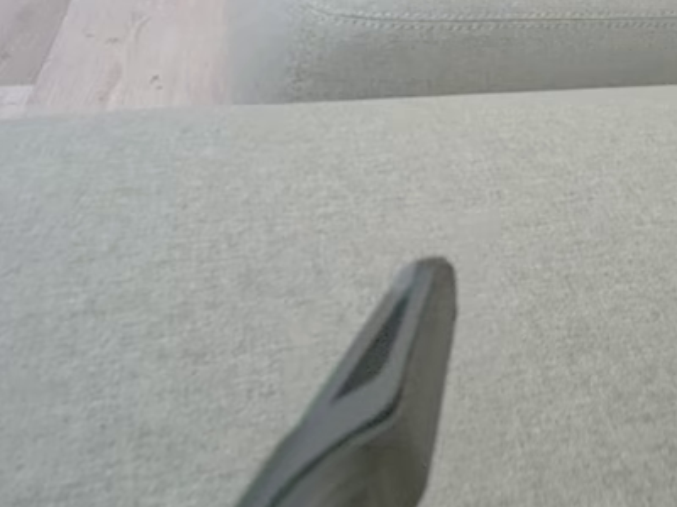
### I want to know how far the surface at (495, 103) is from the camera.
~38.3 centimetres.

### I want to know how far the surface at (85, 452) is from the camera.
~21.8 centimetres.

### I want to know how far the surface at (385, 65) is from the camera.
~56.7 centimetres.

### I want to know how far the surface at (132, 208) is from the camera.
~30.5 centimetres.

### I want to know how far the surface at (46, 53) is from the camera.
~131.4 centimetres.

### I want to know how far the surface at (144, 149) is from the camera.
~34.7 centimetres.

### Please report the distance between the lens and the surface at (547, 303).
~24.3 centimetres.

